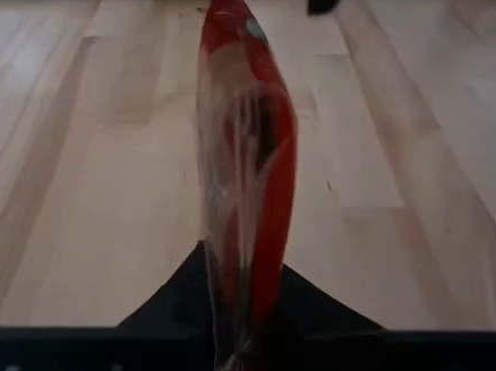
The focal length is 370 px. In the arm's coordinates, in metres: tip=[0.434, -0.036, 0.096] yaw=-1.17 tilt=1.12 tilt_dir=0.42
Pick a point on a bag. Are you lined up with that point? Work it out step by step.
Bag: pixel (241, 274)
Going straight down, the gripper lands at: (232, 260)
Gap right in the picture ≈ 0.000 m
Gap up in the picture ≈ -0.022 m
Picture right, in the arm's axes = (cos(yaw), sin(yaw)) = (cos(-1.17), sin(-1.17)) = (0.390, -0.921)
Picture up, in the arm's axes = (-sin(yaw), cos(yaw)) = (0.921, 0.390)
Move = gap right · picture right + gap up · picture up = 0.000 · (0.390, -0.921) + (-0.022) · (0.921, 0.390) = (-0.020, -0.009) m
Goal = tip + move = (0.434, -0.036) + (-0.020, -0.009) = (0.414, -0.045) m
Length of the move = √((-0.020)² + (-0.009)²) = 0.022 m
Lined up (within 0.02 m)? 0.022 ≥ 0.02, so no
